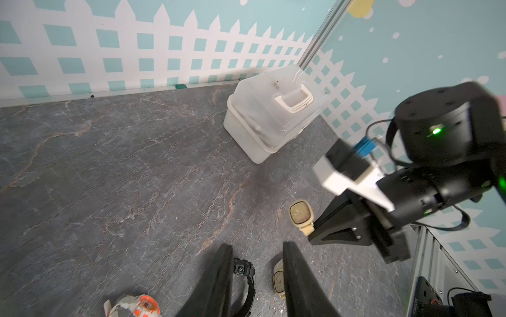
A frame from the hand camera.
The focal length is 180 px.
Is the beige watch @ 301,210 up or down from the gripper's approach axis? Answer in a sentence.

In the gripper frame, pointing straight at the beige watch @ 301,210 requires the gripper to move down.

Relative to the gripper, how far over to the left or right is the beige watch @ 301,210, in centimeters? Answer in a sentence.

Measured left/right from the fingertips, the beige watch @ 301,210 sits 6.9cm to the right.

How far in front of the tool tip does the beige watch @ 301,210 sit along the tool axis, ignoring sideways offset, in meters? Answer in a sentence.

The forward distance from the fingertips along the approach axis to the beige watch @ 301,210 is 0.139m.

